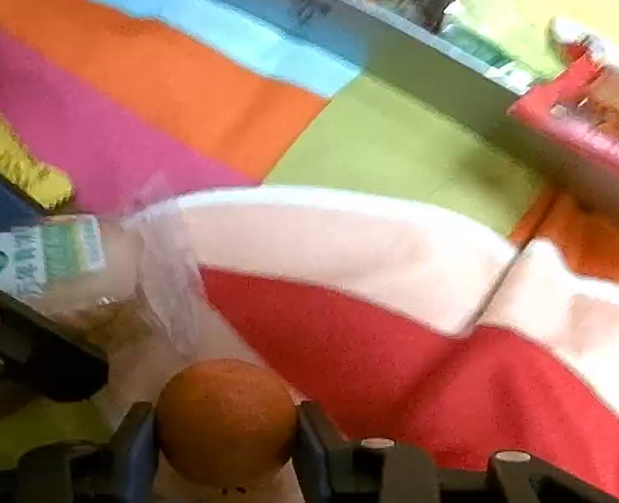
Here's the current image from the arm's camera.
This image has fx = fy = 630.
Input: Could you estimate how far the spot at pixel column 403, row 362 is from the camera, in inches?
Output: Maybe 7.7 in.
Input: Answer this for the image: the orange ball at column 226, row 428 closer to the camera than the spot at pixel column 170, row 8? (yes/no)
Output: yes
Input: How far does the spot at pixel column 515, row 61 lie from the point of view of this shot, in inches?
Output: Close to 9.7 in.
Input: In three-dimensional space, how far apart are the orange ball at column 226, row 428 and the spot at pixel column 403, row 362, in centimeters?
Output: My estimate is 8.1 cm.
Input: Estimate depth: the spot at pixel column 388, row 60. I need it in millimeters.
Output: Somewhere near 215 mm.
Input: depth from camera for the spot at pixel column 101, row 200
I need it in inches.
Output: It's about 8.3 in away.
